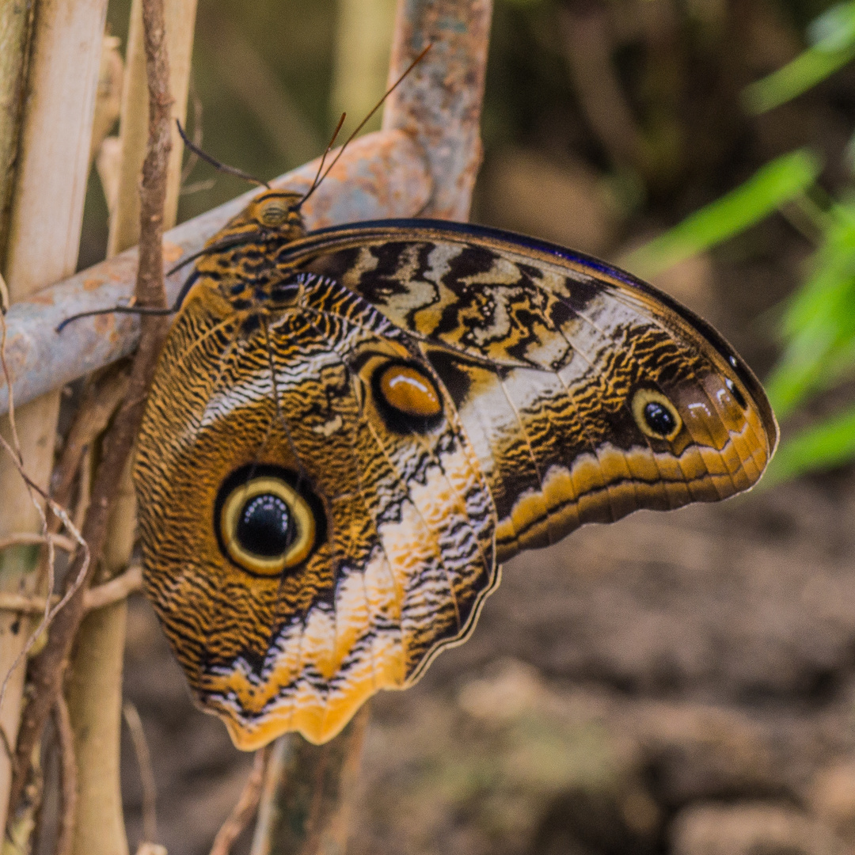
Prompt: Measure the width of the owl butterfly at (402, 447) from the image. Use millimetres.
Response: approx. 75 mm

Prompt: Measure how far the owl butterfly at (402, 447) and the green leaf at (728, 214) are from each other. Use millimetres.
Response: approx. 93 mm

